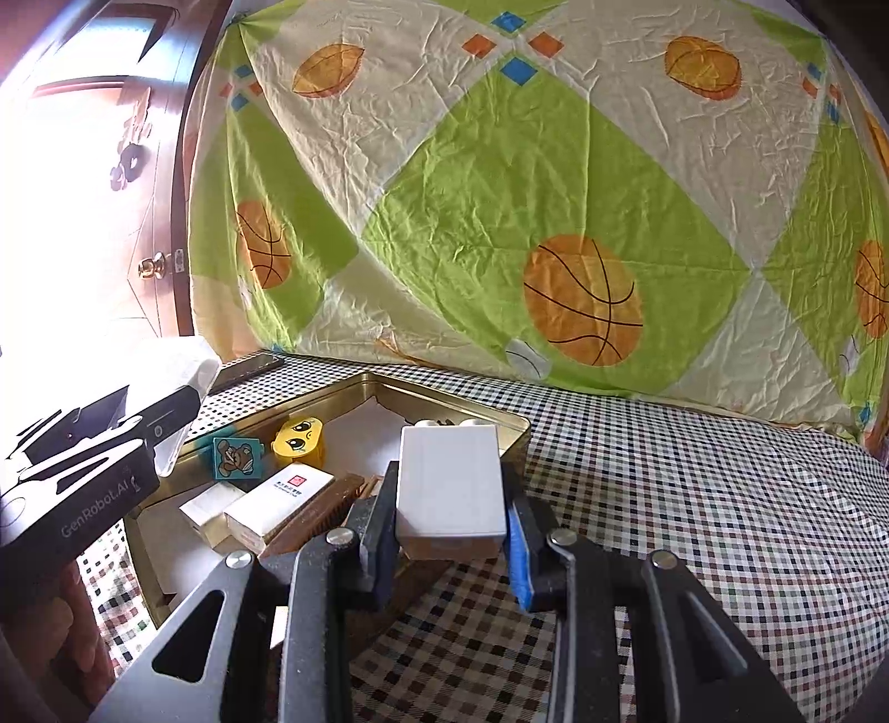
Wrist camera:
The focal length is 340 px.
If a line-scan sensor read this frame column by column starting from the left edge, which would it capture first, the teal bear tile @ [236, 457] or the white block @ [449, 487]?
the teal bear tile
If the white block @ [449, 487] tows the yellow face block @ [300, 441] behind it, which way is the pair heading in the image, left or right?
right
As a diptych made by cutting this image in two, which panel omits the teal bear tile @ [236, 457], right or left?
right
